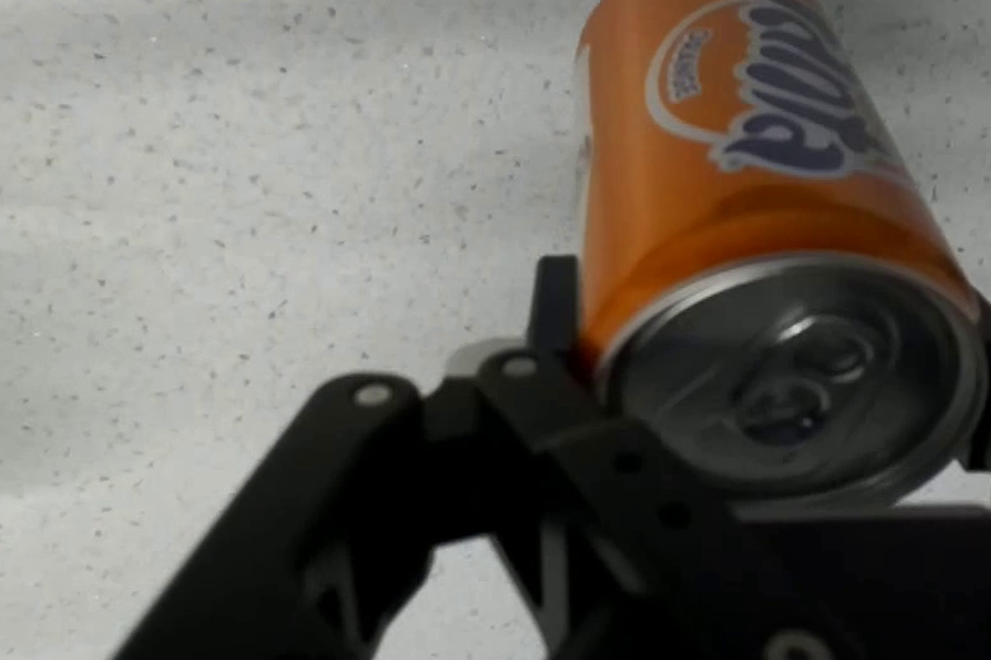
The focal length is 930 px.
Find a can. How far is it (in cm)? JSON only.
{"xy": [782, 340], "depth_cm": 13.1}
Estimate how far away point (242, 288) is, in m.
0.292
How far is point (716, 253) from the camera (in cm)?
12.5
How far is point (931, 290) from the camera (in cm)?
12.5
